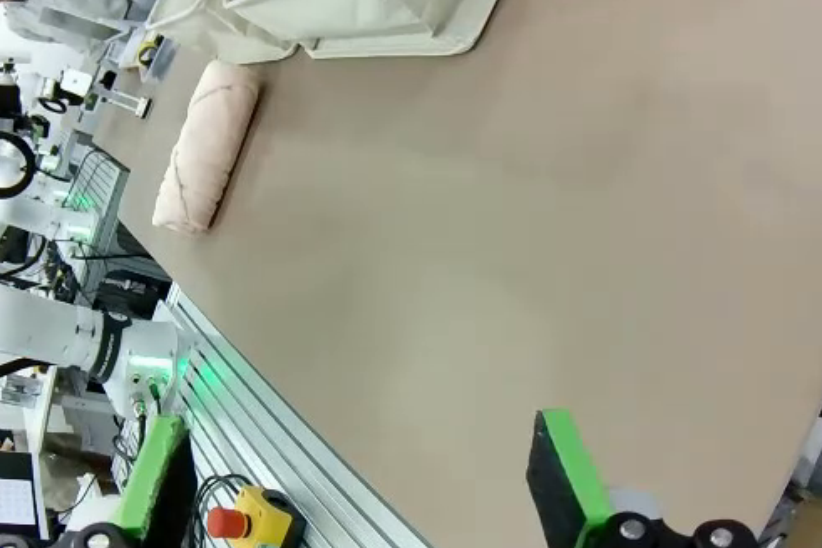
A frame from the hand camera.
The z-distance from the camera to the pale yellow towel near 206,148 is 69.3 centimeters.
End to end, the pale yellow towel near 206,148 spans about 21.0 centimeters.
